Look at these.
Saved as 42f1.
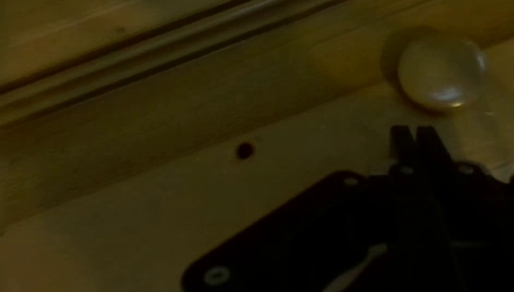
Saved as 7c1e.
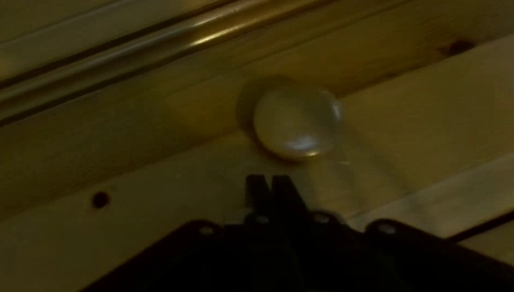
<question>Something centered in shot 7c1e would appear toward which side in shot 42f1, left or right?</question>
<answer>Right</answer>
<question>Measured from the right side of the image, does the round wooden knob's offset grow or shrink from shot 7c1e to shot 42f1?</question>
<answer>Shrink</answer>
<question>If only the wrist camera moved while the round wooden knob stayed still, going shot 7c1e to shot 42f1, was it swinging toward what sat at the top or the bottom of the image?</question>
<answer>The bottom</answer>
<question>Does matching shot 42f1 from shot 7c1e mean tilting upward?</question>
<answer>No</answer>
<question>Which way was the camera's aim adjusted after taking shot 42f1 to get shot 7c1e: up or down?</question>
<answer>Up</answer>
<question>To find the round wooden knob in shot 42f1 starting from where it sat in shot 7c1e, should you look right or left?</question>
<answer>Right</answer>
